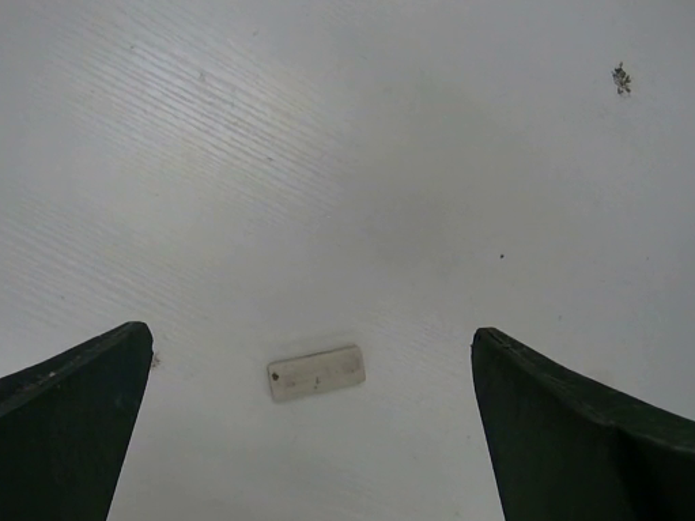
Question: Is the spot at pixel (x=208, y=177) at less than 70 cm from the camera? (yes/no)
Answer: Yes

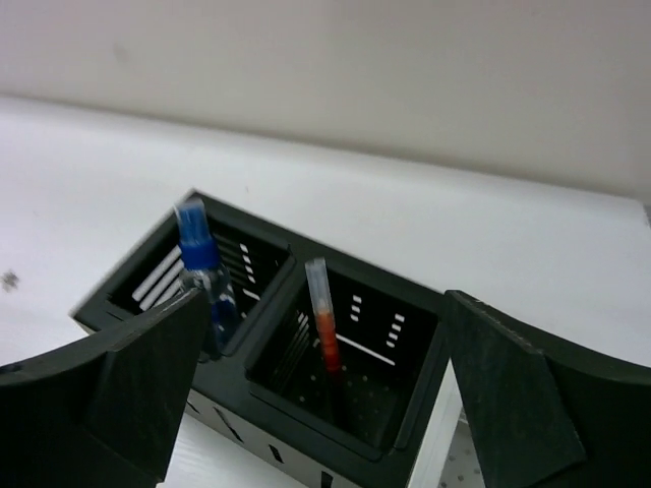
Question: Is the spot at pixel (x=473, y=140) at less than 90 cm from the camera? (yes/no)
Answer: Yes

